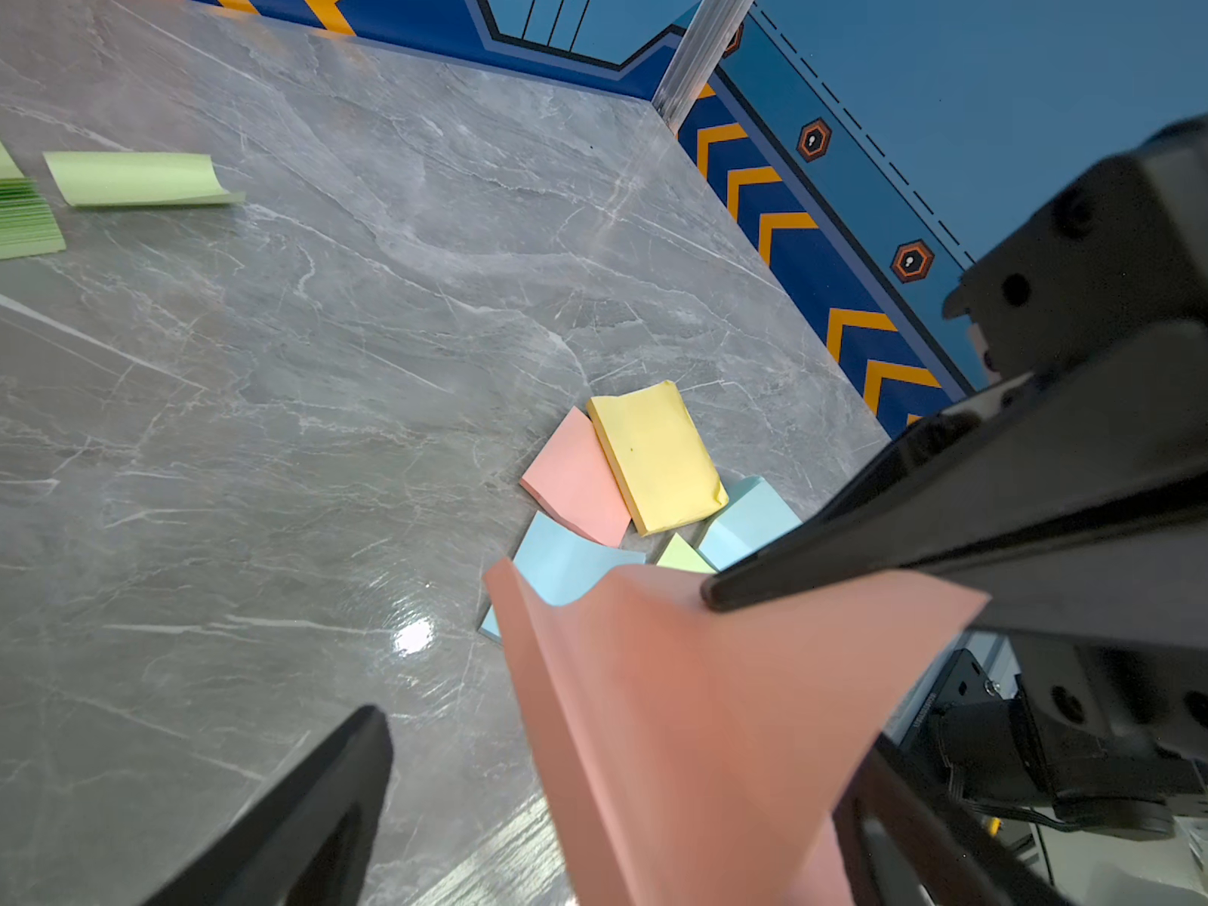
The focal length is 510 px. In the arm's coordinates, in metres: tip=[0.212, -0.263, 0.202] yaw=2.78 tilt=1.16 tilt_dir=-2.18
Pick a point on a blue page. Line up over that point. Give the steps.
Blue page: at (758, 517)
Spot straight below the gripper: (406, 791)
Gap right in the picture ≈ 0.209 m
Gap up in the picture ≈ 0.163 m
Picture right, in the arm's axes = (cos(yaw), sin(yaw)) = (cos(2.78), sin(2.78)) = (-0.935, 0.354)
Picture up, in the arm's axes = (-sin(yaw), cos(yaw)) = (-0.354, -0.935)
Move = gap right × picture right + gap up × picture up = 0.209 × (-0.935, 0.354) + 0.163 × (-0.354, -0.935) = (-0.253, -0.078) m
Target = tip + move = (0.212, -0.263) + (-0.253, -0.078) = (-0.041, -0.341) m
Distance to move = √((-0.253)² + (-0.078)²) = 0.265 m
Lined up to begin with (within 0.02 m)? 0.265 ≥ 0.02, so no
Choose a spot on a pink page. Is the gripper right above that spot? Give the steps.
Pink page: at (567, 479)
Spot straight below the gripper: (406, 791)
Gap right in the picture ≈ 0.064 m
Gap up in the picture ≈ 0.166 m
Picture right, in the arm's axes = (cos(yaw), sin(yaw)) = (cos(2.78), sin(2.78)) = (-0.935, 0.354)
Picture up, in the arm's axes = (-sin(yaw), cos(yaw)) = (-0.354, -0.935)
Move = gap right × picture right + gap up × picture up = 0.064 × (-0.935, 0.354) + 0.166 × (-0.354, -0.935) = (-0.119, -0.133) m
Target = tip + move = (0.212, -0.263) + (-0.119, -0.133) = (0.093, -0.396) m
Distance to move = √((-0.119)² + (-0.133)²) = 0.178 m
Lined up (within 0.02 m)? 0.178 ≥ 0.02, so no
